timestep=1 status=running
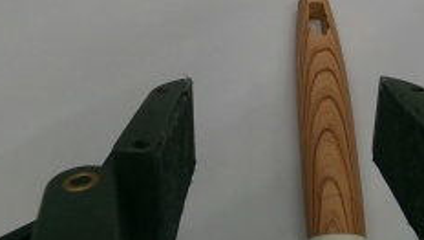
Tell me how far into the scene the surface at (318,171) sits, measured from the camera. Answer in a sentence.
By my estimate, the surface at (318,171) is 143 mm from the camera.

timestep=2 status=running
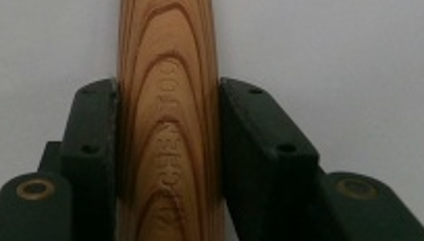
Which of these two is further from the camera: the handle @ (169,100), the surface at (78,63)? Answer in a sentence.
Of the handle @ (169,100) and the surface at (78,63), the one sitting further away is the surface at (78,63).

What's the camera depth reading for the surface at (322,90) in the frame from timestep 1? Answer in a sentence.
Along the camera's viewing axis, the surface at (322,90) in the frame from timestep 1 is 156 mm out.

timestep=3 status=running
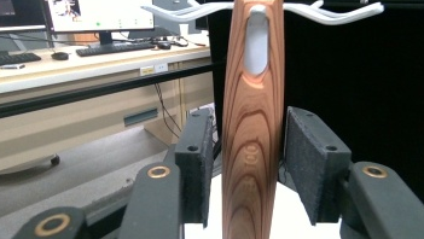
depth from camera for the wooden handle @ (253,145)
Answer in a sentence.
From the lens, the wooden handle @ (253,145) is about 100 mm away.

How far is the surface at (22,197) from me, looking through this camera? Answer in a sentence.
The surface at (22,197) appears at a camera distance of 1449 mm.

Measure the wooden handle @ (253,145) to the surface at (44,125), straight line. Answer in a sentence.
A string stretched from the wooden handle @ (253,145) to the surface at (44,125) would measure 1374 mm.

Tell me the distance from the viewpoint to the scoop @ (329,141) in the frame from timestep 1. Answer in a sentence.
The scoop @ (329,141) in the frame from timestep 1 appears at a camera distance of 146 mm.

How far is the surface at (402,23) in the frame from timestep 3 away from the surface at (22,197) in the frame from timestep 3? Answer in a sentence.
The surface at (402,23) in the frame from timestep 3 and the surface at (22,197) in the frame from timestep 3 sit about 1923 mm from each other.

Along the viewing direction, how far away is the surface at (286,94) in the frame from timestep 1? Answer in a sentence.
The z-distance from the camera to the surface at (286,94) in the frame from timestep 1 is 175 mm.

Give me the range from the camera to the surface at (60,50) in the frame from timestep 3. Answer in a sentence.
The surface at (60,50) in the frame from timestep 3 appears at a camera distance of 1517 mm.

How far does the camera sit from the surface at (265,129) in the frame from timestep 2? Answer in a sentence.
Relative to the camera, the surface at (265,129) in the frame from timestep 2 sits at a depth of 78 mm.

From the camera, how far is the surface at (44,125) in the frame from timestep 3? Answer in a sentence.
From where the picture was taken, the surface at (44,125) in the frame from timestep 3 is about 1225 mm away.

